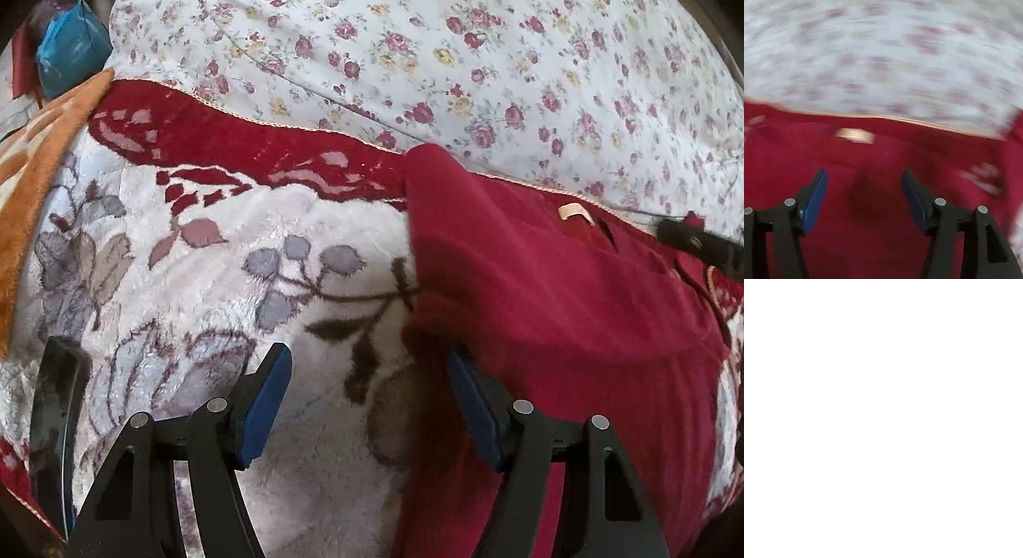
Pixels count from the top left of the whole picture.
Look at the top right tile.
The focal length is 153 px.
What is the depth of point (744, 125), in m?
0.31
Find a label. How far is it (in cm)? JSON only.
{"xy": [854, 135], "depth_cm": 25.1}
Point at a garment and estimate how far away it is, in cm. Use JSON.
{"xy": [885, 151], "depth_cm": 22.8}
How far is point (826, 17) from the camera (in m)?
0.24
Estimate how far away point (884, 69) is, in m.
0.25
